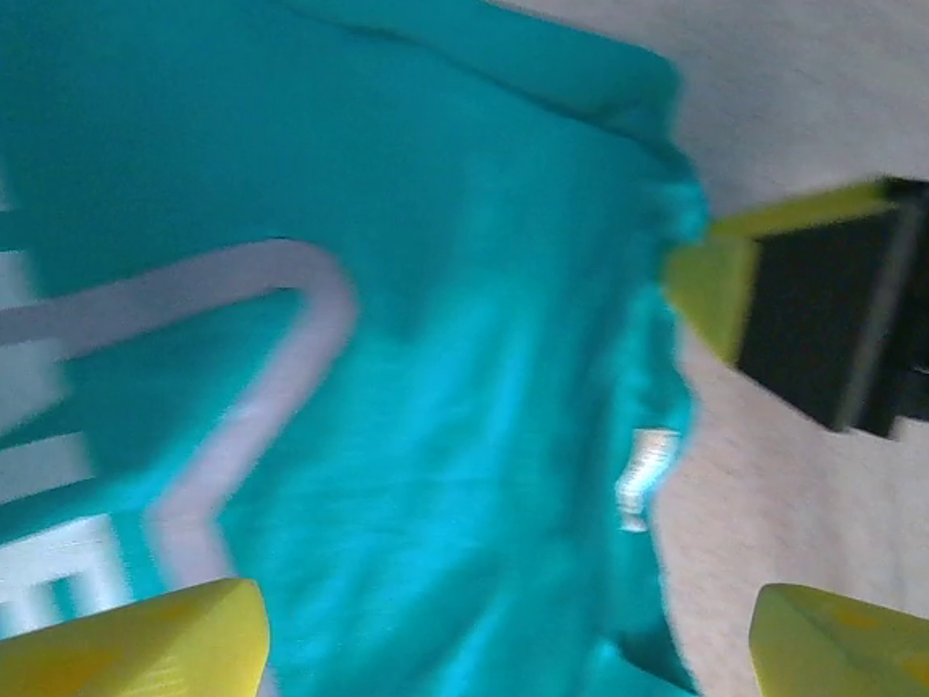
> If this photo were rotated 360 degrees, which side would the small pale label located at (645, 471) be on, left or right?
right
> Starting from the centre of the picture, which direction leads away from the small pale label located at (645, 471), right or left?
left
